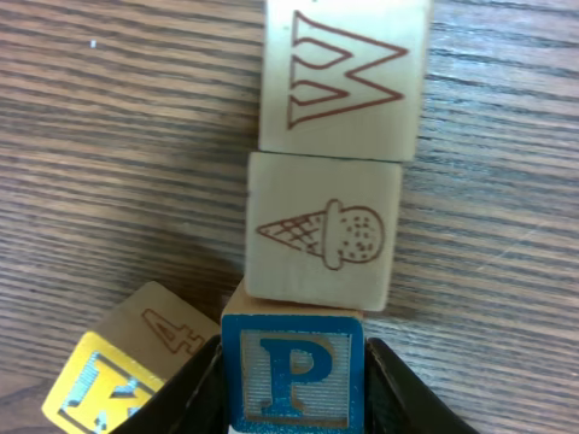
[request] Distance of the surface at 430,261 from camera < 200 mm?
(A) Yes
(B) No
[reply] (A)
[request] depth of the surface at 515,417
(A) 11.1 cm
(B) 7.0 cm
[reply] (A)
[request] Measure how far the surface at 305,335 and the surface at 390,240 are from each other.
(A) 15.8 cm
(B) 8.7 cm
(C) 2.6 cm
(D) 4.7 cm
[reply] (C)
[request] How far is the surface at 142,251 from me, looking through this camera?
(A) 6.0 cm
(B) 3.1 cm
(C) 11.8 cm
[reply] (C)
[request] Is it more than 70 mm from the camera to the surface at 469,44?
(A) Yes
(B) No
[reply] (A)
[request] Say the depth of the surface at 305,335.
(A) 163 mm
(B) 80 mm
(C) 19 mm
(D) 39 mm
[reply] (B)
